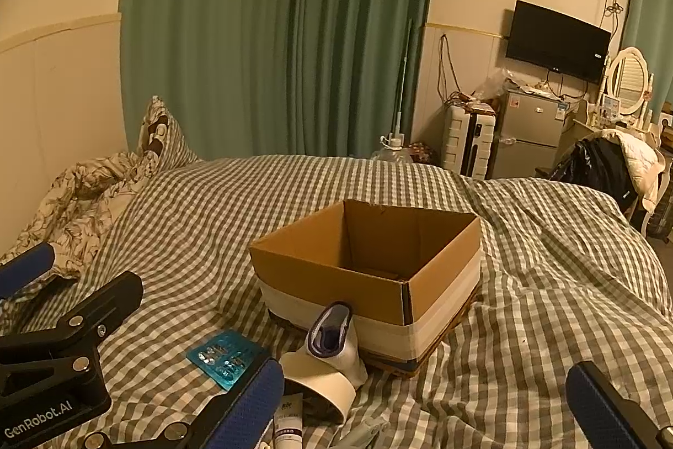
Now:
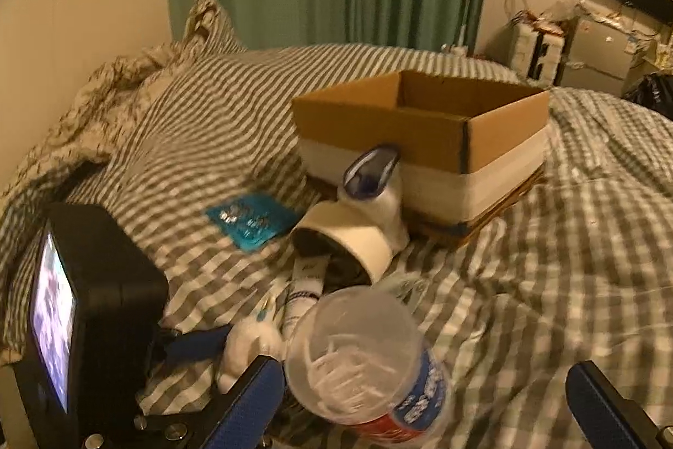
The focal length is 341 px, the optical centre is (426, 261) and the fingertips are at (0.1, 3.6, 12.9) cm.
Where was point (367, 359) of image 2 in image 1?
out of view
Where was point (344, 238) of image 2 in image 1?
[315, 387]
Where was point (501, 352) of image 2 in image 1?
out of view
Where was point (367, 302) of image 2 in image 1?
out of view
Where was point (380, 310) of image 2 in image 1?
out of view
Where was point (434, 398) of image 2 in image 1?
out of view
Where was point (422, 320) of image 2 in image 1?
[389, 446]
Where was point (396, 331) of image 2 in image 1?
out of view
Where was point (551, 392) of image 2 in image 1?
out of view
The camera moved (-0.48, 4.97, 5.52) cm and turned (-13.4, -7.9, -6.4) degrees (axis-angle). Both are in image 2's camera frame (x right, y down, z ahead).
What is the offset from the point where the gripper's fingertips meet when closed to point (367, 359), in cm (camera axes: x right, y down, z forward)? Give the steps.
Same point in image 1: out of view, so can't triangulate
Depth by eye: about 14.0 cm
Right of the camera: about -2.5 cm
Down from the camera: about 4.2 cm
From the fingertips = (right, down, depth) - fingertips = (-2.5, 4.2, 14.0) - (0.1, 3.6, 12.9) = (-2.6, 0.6, 1.1) cm
Would the fingertips close on that exact spot? maybe
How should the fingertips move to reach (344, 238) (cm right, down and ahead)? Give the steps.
Same point in image 1: (315, 387)
Lens distortion: too large to triangulate
Depth by eye: about 24.7 cm
Right of the camera: about -6.1 cm
Down from the camera: about -1.7 cm
From the fingertips = (right, down, depth) - fingertips = (-6.1, -1.7, 24.7) - (0.1, 3.6, 12.9) = (-6.2, -5.3, 11.8) cm
Would the fingertips close on that exact spot? no
